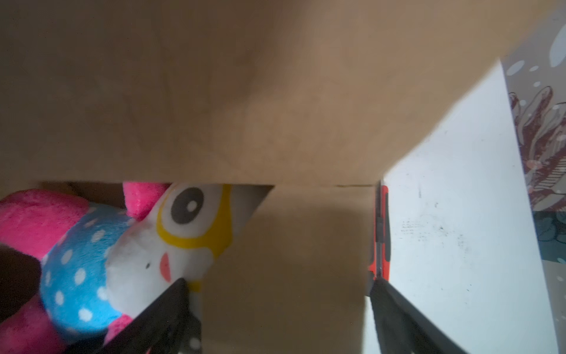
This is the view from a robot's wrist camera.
What move in the plane normal to the approach direction makes the tool tip face the plush toy head-on?
9.2 centimetres left, then 0.1 centimetres up
If the hand keeps moving straight where it points, how far until the fingertips are level with the plush toy?
roughly 1.8 centimetres
